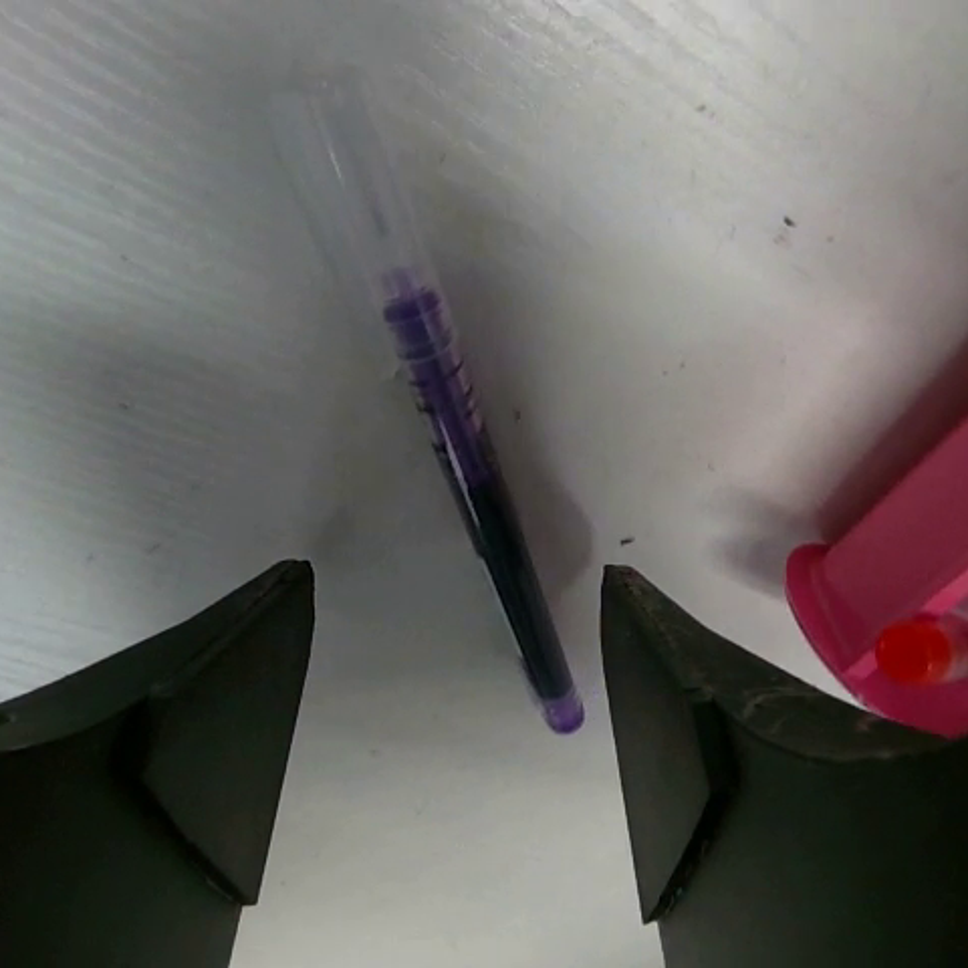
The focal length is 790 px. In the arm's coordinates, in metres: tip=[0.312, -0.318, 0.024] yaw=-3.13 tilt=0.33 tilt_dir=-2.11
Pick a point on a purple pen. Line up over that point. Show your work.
Purple pen: pixel (331, 146)
Spot straight below the gripper: (446, 550)
Offset right in the picture ≈ -0.014 m
Offset up in the picture ≈ 0.075 m
Picture right, in the arm's axes = (cos(yaw), sin(yaw)) = (cos(-3.13), sin(-3.13)) = (-1.000, -0.012)
Picture up, in the arm's axes = (-sin(yaw), cos(yaw)) = (0.012, -1.000)
Move = offset right × picture right + offset up × picture up = -0.014 × (-1.000, -0.012) + 0.075 × (0.012, -1.000) = (0.015, -0.075) m
Goal = tip + move = (0.312, -0.318) + (0.015, -0.075) = (0.327, -0.393) m
Length of the move = √(0.015² + (-0.075)²) = 0.076 m
Lined up before the move (within 0.02 m)? 0.076 ≥ 0.02, so no
